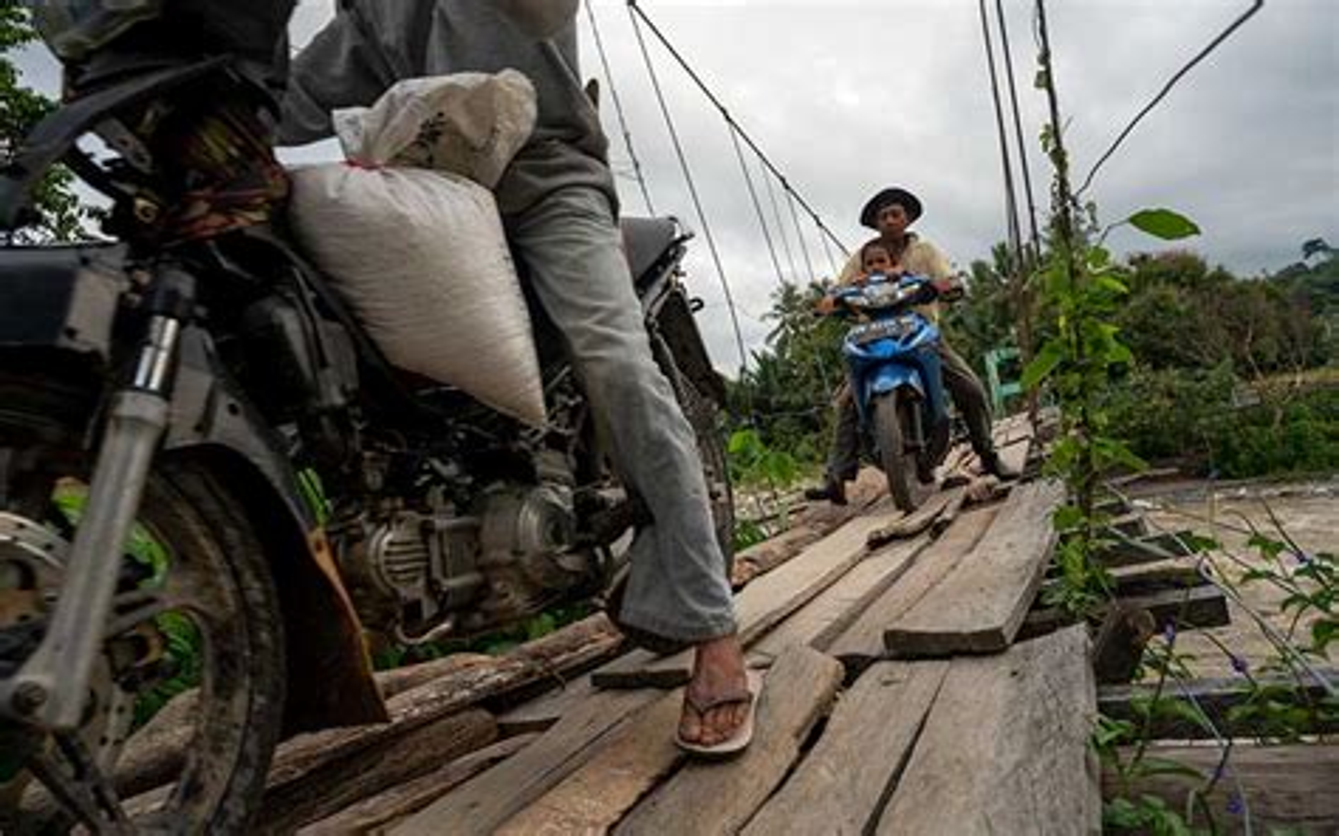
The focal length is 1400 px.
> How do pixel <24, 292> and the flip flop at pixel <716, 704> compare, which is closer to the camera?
pixel <24, 292>
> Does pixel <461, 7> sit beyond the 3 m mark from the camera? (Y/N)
N
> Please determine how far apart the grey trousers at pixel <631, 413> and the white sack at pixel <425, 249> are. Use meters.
0.51
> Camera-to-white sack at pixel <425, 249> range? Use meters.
2.16
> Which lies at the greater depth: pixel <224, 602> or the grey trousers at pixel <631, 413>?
grey trousers at pixel <631, 413>
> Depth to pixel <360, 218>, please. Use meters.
2.13
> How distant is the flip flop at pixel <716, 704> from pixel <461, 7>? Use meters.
1.30
